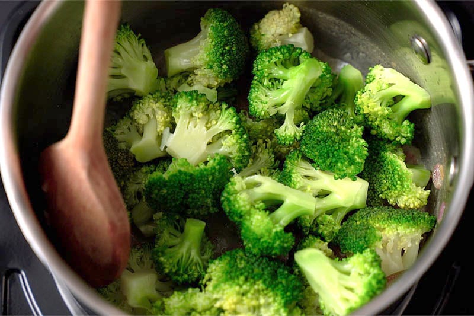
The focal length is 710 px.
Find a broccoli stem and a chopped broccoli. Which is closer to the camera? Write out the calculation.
Broccoli stem: pixel (183, 55), depth ≈ 36.0 cm
Chopped broccoli: pixel (386, 235), depth ≈ 32.7 cm
Depths: 32.7 < 36.0
Closer: chopped broccoli
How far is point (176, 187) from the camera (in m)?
0.32
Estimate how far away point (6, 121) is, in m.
0.30
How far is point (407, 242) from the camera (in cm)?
32.8
